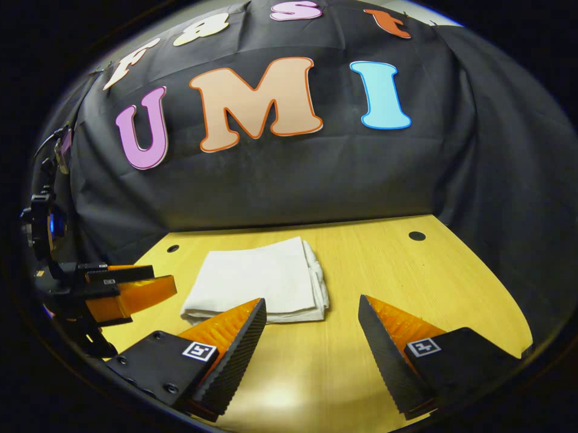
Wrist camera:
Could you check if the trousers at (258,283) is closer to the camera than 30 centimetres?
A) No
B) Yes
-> A) No
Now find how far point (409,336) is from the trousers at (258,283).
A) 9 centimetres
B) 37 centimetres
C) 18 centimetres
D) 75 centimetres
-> B) 37 centimetres
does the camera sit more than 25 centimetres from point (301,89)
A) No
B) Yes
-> B) Yes
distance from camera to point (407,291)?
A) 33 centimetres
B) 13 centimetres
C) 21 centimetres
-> A) 33 centimetres
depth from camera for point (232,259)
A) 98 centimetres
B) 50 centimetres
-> B) 50 centimetres
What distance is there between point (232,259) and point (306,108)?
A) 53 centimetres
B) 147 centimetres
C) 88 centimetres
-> A) 53 centimetres
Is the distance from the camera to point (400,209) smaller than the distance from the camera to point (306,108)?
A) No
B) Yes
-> A) No
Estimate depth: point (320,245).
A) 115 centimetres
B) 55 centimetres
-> B) 55 centimetres
